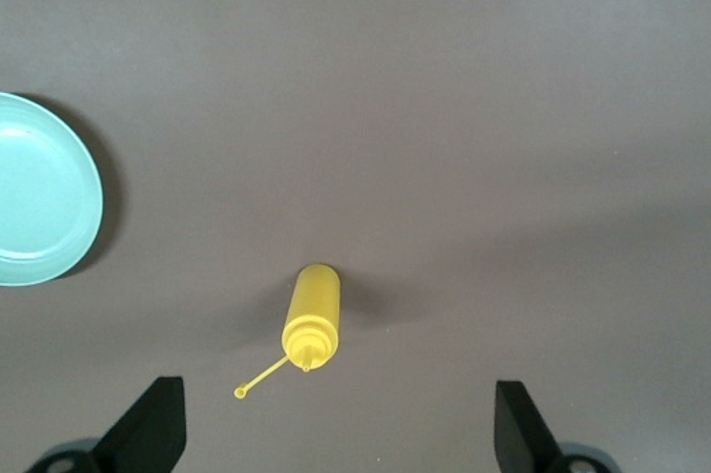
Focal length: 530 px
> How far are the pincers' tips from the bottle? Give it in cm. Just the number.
29.1
